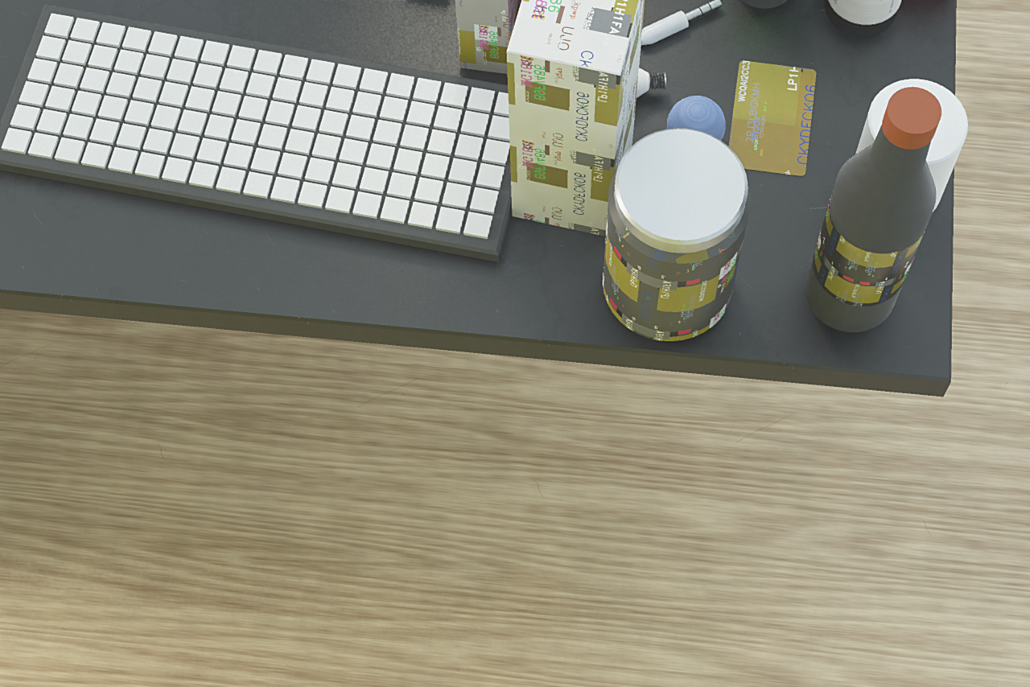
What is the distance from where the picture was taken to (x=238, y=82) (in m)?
1.274

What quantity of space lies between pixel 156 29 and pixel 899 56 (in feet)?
1.715

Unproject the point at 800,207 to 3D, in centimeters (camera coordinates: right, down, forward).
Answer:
(19.3, -9.2, 124.7)

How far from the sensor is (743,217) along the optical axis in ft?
3.629

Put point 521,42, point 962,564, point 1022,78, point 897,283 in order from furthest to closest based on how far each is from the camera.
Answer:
point 1022,78 → point 962,564 → point 897,283 → point 521,42

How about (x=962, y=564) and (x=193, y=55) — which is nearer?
(x=193, y=55)

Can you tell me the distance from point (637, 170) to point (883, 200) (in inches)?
5.75

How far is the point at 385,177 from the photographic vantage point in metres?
1.242

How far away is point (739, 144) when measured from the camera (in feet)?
4.155

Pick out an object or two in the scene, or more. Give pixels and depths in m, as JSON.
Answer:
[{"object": "plug", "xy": [675, 22], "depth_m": 1.294}, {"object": "card", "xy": [772, 117], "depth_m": 1.275}]

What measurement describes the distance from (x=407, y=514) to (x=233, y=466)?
0.190 m

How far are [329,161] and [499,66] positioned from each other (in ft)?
0.457

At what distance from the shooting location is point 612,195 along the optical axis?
111.4 centimetres

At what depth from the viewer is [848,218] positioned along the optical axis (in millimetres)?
1087

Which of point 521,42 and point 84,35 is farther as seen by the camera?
point 84,35

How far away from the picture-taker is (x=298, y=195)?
124.1 centimetres

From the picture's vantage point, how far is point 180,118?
49.84 inches

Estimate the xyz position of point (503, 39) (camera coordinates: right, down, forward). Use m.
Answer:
(-0.008, -0.207, 1.253)
